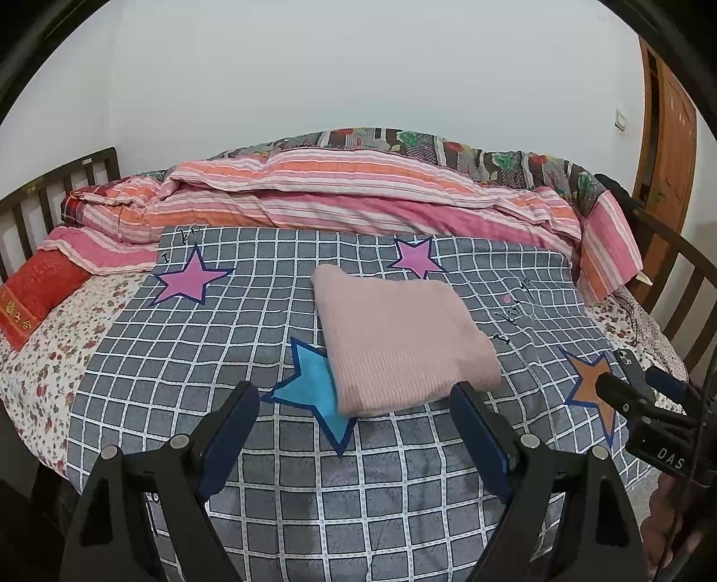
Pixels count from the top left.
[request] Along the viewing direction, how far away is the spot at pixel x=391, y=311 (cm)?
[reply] Around 38.0 centimeters.
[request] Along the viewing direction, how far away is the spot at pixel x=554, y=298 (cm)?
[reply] Around 50.1 centimeters.
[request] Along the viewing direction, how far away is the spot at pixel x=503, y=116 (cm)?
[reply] Around 56.9 centimeters.
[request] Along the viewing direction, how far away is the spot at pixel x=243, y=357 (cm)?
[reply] Around 34.0 centimeters.
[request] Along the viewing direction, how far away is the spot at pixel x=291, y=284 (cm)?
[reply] Around 50.3 centimeters.
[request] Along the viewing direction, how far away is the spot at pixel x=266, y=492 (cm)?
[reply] Around 22.0 centimeters.
